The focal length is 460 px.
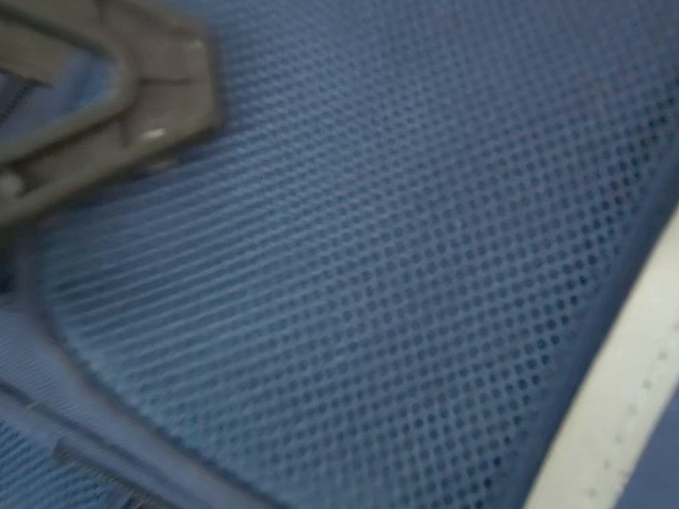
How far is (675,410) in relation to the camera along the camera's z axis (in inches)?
2.36

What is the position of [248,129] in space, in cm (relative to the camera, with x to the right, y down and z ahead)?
(-1.8, -2.3, 9.3)

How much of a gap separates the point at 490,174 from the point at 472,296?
0.020 meters

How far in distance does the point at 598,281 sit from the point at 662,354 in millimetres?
13

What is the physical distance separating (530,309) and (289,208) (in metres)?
0.045

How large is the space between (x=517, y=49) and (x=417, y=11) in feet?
0.067

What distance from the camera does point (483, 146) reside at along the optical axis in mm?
80

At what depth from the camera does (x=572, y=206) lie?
73 millimetres

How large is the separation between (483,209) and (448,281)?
0.013 m

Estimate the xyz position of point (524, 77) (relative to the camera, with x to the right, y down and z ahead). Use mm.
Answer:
(32, -28, 81)

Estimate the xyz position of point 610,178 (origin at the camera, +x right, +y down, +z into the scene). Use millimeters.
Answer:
(43, -11, 73)

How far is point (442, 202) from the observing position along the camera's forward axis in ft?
0.259

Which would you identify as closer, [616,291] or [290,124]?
[616,291]

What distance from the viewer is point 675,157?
70 millimetres

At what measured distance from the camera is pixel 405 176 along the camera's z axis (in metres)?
0.082

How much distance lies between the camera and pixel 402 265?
7.8cm

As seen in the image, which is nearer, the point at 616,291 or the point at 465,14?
the point at 616,291

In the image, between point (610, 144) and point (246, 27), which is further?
point (246, 27)

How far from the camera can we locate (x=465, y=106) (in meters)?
0.083

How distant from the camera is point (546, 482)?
6.5 cm

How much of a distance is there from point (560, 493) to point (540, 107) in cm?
5.8
